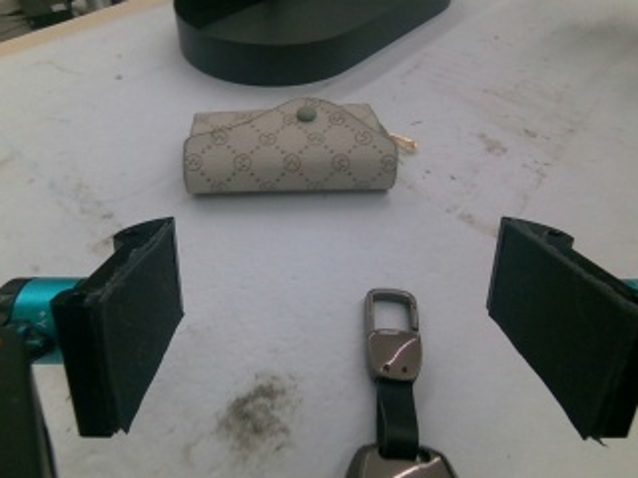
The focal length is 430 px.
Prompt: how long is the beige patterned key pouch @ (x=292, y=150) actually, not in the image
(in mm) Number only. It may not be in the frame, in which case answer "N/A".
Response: 111

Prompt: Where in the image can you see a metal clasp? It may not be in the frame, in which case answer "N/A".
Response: (x=393, y=343)

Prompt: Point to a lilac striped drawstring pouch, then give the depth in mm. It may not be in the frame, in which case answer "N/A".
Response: N/A

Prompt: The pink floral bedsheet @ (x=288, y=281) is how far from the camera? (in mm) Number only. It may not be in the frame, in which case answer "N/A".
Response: N/A

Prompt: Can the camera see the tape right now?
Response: no

